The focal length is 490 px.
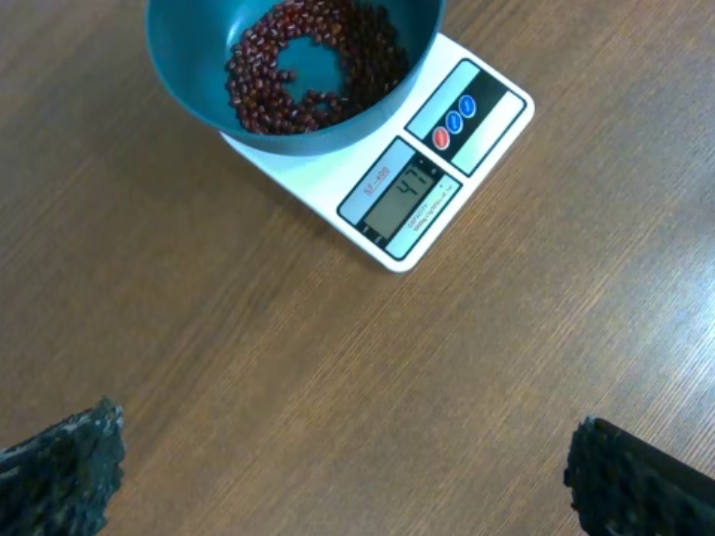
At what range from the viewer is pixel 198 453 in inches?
12.55

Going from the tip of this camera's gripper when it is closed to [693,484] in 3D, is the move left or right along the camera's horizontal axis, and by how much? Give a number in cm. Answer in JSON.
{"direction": "right", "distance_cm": 4.9}

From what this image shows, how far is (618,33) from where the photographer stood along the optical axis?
13.69 inches

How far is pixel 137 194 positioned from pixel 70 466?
32.3 centimetres

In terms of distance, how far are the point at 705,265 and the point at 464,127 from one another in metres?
0.178

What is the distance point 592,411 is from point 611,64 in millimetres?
241

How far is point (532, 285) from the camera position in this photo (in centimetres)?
31.8

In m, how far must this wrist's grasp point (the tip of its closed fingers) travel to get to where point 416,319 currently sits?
0.230

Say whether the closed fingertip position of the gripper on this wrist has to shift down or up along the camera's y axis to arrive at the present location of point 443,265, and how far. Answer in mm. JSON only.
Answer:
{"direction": "up", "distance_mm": 35}

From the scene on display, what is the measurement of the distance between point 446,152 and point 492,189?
0.138 feet

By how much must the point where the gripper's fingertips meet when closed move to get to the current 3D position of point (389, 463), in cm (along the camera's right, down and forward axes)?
(2.2, 9.0, 20.9)

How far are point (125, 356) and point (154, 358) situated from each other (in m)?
0.021

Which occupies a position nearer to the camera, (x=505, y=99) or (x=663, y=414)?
(x=663, y=414)

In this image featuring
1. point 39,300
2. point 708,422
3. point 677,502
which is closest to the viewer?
point 677,502

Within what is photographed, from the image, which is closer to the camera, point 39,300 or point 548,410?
point 548,410

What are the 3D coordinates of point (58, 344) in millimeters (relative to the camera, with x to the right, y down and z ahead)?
(-216, 56, 346)

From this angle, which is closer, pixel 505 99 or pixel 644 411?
pixel 644 411

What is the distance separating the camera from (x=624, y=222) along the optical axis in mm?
319

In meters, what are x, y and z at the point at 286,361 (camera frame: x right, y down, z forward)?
(-0.048, 0.063, 0.325)

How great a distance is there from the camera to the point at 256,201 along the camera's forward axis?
0.352m

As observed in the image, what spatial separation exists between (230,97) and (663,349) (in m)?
0.323

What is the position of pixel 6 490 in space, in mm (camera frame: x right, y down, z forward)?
(-47, 30, 64)

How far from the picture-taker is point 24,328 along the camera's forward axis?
352mm

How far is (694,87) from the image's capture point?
333 mm

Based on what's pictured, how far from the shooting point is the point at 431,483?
0.299 meters

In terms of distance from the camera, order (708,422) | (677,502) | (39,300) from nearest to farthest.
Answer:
(677,502) → (708,422) → (39,300)

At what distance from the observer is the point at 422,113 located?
328 mm
